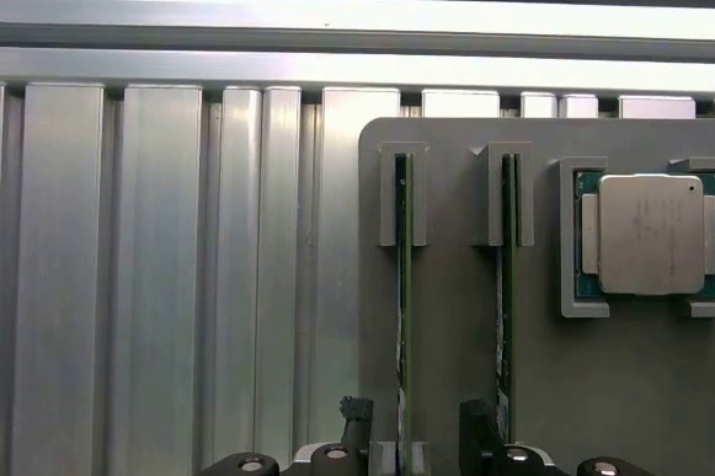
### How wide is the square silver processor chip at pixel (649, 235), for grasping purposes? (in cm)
3.8 cm

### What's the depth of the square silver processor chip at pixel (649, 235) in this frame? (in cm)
17.1 cm

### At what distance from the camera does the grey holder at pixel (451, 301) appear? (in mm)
183 mm

